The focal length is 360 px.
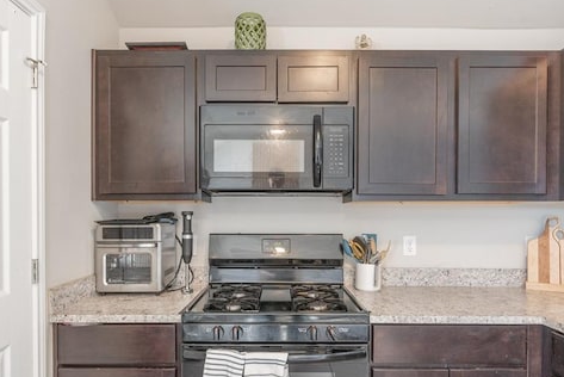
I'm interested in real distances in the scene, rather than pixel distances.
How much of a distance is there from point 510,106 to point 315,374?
1624 millimetres

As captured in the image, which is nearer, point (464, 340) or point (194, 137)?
point (464, 340)

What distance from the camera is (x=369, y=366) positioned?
149cm

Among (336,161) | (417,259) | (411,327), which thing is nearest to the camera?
(411,327)

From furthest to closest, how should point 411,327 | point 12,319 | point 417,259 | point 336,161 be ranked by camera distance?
point 417,259 > point 336,161 > point 411,327 > point 12,319

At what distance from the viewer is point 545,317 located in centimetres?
149

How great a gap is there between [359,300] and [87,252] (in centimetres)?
138

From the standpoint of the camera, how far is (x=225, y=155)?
1.83 m

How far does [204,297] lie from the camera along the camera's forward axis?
1801 millimetres

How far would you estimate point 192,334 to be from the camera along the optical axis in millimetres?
1483

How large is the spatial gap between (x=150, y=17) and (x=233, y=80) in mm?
745

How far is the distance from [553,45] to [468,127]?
0.93 metres

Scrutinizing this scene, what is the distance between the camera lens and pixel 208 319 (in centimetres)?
149

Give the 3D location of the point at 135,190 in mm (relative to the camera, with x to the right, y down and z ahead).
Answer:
(-759, 12, 1854)

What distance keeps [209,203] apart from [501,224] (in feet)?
5.82

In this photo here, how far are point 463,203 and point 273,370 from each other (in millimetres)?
1315

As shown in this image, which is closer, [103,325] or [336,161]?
[103,325]

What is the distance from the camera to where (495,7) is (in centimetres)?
210

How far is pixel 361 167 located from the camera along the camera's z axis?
1.86 meters

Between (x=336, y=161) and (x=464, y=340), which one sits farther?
(x=336, y=161)

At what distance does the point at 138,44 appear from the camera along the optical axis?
1.90 metres

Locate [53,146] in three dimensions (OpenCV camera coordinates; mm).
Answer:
(-985, -179, 1551)

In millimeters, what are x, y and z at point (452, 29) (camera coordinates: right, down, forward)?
(1024, -951, 2228)
